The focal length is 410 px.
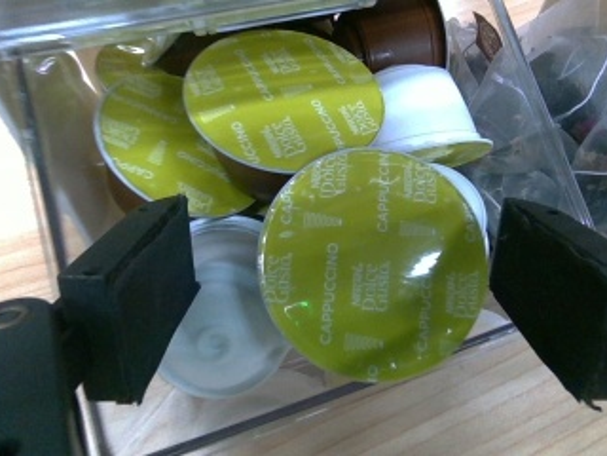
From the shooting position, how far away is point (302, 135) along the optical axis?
10.2 centimetres

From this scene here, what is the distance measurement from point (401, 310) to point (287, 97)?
0.198 feet

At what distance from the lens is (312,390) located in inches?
6.46

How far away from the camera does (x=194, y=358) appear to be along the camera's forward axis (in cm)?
10.3

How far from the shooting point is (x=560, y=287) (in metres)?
0.08

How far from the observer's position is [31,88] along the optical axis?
9.3cm

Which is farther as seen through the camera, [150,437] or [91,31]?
[150,437]

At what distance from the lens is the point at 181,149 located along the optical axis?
121mm

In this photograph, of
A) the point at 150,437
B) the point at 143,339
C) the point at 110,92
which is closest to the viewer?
the point at 143,339

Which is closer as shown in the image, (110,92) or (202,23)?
(202,23)

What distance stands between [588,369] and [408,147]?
0.225 feet

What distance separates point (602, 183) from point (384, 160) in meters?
0.08

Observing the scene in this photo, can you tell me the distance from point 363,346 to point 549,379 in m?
0.12

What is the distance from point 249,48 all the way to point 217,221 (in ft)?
0.16

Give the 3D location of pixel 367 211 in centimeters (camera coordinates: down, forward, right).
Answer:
(-0.4, 9.4, 1.5)

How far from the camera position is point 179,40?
13.3cm

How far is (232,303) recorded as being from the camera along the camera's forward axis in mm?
103

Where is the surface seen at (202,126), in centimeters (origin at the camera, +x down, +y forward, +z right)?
(-2.4, 9.9, -2.4)

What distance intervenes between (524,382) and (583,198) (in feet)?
0.26

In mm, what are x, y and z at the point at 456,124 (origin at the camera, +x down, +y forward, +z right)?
(-30, 119, 45)

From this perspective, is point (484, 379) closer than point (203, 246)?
No

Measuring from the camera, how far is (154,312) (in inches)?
3.14

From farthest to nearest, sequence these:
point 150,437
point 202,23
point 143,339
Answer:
point 150,437
point 202,23
point 143,339
